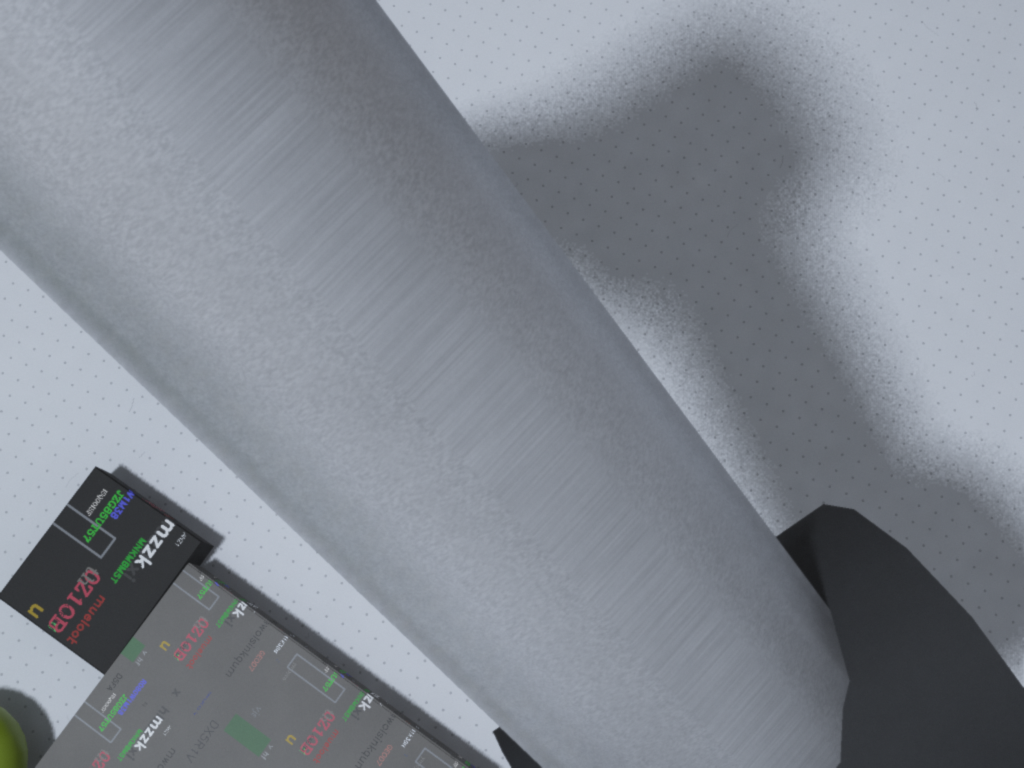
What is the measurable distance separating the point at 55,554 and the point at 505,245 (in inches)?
20.84

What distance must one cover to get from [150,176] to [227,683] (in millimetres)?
520

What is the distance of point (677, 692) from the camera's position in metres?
0.257

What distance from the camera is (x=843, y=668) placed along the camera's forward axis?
0.951 ft

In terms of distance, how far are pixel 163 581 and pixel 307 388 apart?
1.651ft

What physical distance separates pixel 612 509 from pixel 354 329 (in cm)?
6.2

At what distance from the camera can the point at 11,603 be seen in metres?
0.677

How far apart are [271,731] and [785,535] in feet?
1.307

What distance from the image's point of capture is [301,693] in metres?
0.665

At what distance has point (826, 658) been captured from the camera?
28.4 centimetres

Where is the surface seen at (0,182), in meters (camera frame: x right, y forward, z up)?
(-0.073, 0.189, 0.029)

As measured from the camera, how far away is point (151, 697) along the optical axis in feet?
2.180

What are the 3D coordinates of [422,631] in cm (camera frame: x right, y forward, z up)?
(-1.7, 25.1, -4.7)

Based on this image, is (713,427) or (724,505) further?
(713,427)

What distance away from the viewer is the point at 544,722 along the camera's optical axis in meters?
0.263

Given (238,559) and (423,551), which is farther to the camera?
(238,559)

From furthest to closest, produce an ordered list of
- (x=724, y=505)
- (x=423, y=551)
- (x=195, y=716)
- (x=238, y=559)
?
(x=238, y=559) → (x=195, y=716) → (x=724, y=505) → (x=423, y=551)

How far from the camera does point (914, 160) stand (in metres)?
0.757

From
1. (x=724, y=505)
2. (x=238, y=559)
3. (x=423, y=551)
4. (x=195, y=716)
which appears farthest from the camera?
(x=238, y=559)

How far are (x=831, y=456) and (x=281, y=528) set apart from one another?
30.0 centimetres

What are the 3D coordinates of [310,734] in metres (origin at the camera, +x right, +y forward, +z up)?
(-0.100, 0.661, -0.174)

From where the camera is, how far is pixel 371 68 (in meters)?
0.202

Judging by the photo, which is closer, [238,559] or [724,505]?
[724,505]
